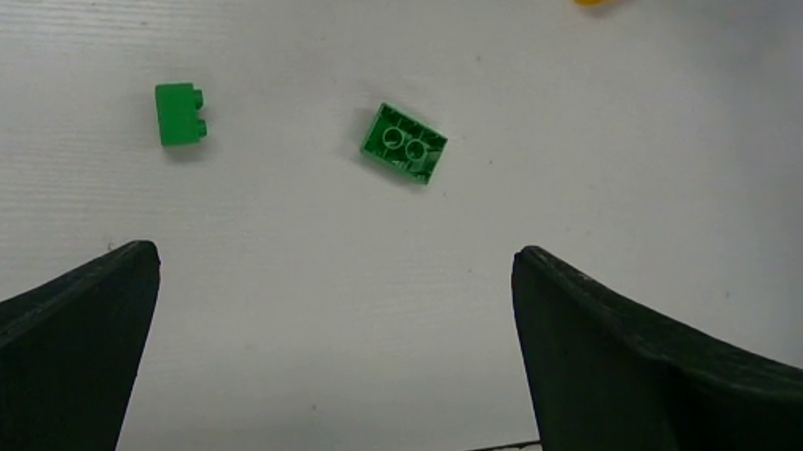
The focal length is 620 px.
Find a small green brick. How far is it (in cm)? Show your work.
Location: (180, 114)
Opposite edges: (177, 82), (185, 144)
Size in the image = sqrt((185 - 177)^2 + (144 - 82)^2) = 63 px
Physical size: about 3.2 cm
Distance = focal length * physical size / size in the image = 620 * 3.2 / 63 = 31.5 cm
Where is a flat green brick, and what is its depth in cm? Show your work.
Location: (404, 142)
Opposite edges: (371, 128), (438, 161)
Size in the image = sqrt((438 - 371)^2 + (161 - 128)^2) = 75 px
Physical size: about 4.5 cm
Distance = focal length * physical size / size in the image = 620 * 4.5 / 75 = 37.2 cm
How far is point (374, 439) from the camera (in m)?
0.386
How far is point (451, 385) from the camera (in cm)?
40.1
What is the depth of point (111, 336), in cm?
12.1
